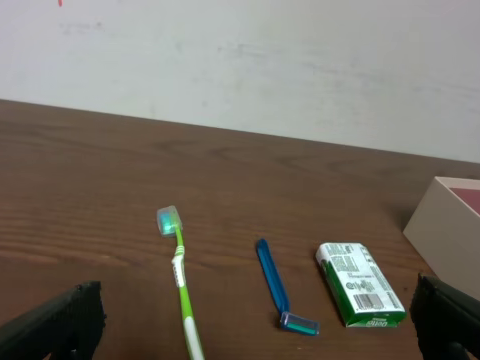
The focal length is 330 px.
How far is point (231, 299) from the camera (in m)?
0.29
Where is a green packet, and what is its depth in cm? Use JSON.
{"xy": [370, 306], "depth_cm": 28.5}
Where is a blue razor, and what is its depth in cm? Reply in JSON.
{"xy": [296, 324], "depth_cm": 27.3}
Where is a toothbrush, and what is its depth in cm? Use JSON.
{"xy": [170, 224], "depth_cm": 34.5}
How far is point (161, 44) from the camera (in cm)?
51.9
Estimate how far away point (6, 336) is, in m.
0.07
